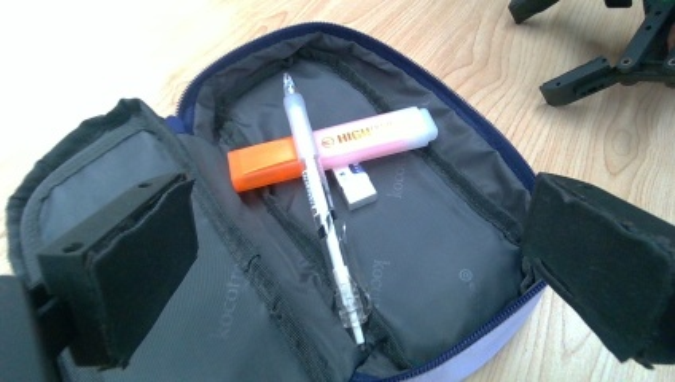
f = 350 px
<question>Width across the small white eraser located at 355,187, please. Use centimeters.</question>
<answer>Probably around 1.7 cm.</answer>
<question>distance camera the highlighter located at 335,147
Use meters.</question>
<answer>0.195 m.</answer>
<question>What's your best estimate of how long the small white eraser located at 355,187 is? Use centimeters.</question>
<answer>I'd put the small white eraser located at 355,187 at 2.4 cm.</answer>
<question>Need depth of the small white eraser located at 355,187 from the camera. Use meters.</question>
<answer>About 0.198 m.</answer>
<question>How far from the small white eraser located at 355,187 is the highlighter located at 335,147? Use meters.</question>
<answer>Roughly 0.025 m in a straight line.</answer>
